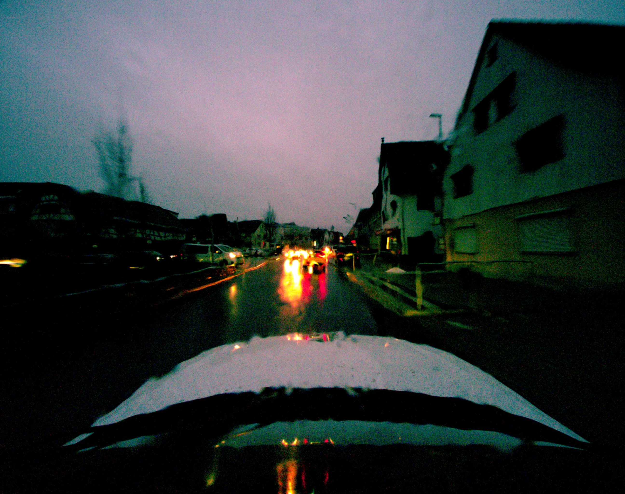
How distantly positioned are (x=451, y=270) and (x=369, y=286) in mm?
6769

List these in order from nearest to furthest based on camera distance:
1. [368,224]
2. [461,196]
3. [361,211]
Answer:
[461,196] < [368,224] < [361,211]

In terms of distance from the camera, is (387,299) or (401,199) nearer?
(387,299)

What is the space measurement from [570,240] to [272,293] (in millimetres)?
8872

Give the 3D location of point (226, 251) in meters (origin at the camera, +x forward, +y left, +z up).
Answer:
(19.60, 7.55, -0.50)

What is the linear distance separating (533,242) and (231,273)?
1464 cm

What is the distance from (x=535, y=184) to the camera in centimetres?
746

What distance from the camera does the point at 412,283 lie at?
8741 mm

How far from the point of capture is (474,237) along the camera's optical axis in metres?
10.6

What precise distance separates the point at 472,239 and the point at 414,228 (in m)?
7.08

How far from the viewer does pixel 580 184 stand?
6199 mm

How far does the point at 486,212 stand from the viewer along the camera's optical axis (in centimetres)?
979

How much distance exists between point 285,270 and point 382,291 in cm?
965

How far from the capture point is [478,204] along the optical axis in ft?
33.3

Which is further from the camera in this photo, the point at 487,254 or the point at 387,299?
the point at 487,254

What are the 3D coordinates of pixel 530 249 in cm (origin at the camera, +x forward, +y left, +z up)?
(778, -711, -11)

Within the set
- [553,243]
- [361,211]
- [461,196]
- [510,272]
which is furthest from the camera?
[361,211]

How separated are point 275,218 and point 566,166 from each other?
30.5 metres

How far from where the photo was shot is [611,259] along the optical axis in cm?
567

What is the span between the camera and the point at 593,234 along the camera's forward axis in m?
6.01

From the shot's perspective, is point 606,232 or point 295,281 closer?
point 606,232

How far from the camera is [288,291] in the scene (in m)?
8.17

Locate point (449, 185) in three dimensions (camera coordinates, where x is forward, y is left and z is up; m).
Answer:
(12.36, -7.02, 3.16)
